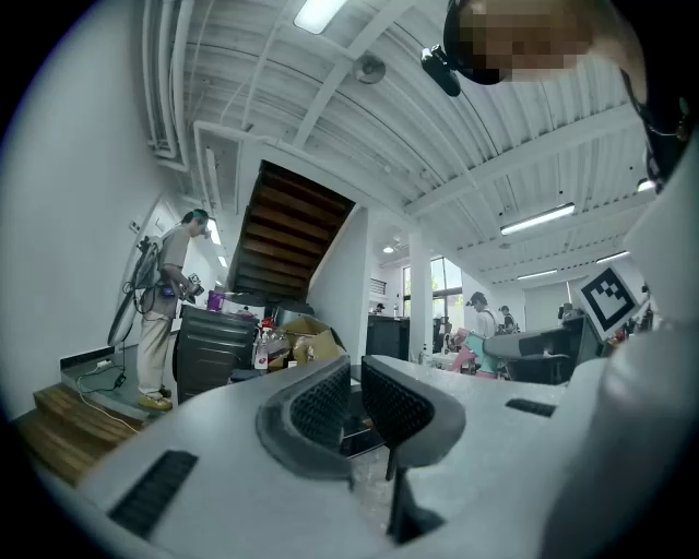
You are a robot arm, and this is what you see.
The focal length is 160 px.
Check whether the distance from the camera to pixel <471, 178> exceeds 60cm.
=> Yep.
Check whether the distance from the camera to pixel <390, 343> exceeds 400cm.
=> Nope.
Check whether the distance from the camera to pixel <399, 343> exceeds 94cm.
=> Yep.
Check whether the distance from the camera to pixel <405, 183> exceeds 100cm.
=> Yep.
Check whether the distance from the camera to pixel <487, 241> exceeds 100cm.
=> Yep.
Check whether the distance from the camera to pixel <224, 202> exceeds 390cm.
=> Nope.
